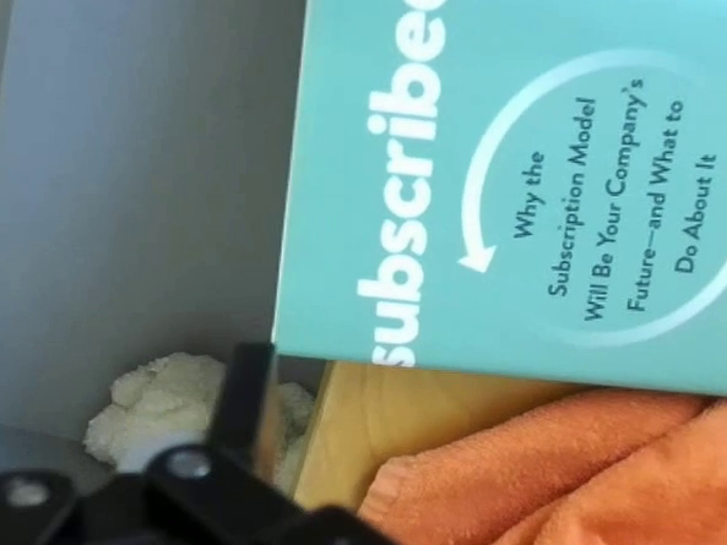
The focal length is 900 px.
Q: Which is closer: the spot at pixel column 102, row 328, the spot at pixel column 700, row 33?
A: the spot at pixel column 700, row 33
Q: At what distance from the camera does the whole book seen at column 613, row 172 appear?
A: 332 millimetres
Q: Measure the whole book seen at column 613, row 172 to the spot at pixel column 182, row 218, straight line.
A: 339 millimetres
